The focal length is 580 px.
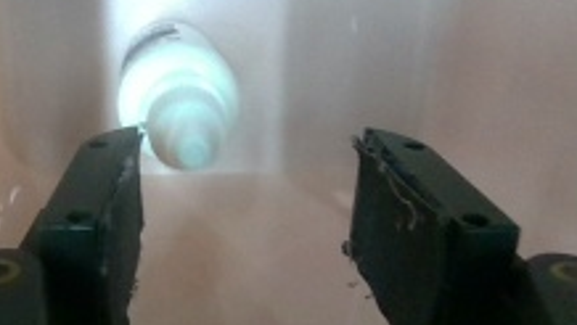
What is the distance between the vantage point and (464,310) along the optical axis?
80 mm

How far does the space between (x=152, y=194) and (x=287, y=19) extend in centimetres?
7.5

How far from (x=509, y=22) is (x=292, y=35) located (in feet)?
0.231

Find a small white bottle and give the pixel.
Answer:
[178, 101]

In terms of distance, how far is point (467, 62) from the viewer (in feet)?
0.662

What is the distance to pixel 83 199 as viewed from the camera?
0.078 m

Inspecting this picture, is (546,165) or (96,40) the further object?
(546,165)

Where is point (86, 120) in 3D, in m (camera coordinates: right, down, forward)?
(-0.067, -0.014, 0.182)

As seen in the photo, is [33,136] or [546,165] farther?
[546,165]

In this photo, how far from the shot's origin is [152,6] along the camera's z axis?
6.80 inches

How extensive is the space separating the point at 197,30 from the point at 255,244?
83mm

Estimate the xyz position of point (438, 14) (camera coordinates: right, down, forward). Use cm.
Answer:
(4.7, -4.8, 19.4)

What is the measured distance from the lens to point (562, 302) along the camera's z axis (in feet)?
0.230

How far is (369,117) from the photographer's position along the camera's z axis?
0.667 ft

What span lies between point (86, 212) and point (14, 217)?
134 millimetres

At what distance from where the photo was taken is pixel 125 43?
0.575 feet

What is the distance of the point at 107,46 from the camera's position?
0.174m

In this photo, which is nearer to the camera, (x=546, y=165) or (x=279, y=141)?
(x=279, y=141)
